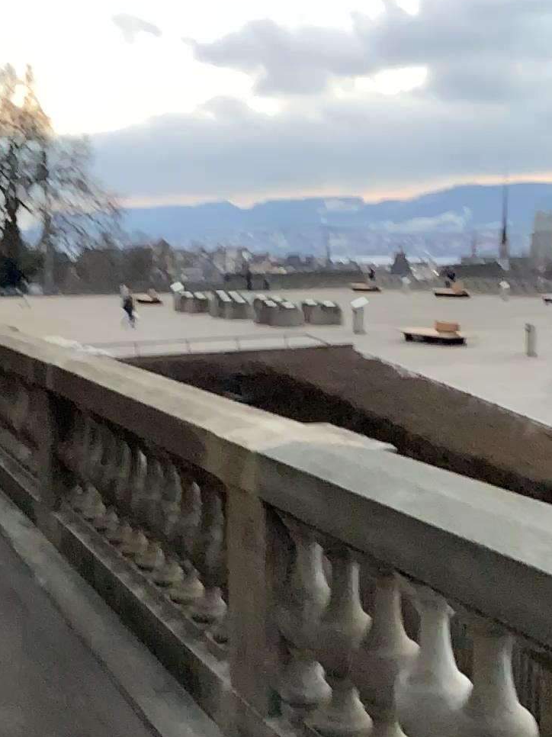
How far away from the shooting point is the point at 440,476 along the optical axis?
3202 mm

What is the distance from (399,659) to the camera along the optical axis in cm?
319

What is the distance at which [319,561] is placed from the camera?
12.0 ft

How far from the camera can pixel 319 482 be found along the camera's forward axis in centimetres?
335

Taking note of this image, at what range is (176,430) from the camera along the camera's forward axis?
4488 millimetres

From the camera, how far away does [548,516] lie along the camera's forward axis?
9.13ft
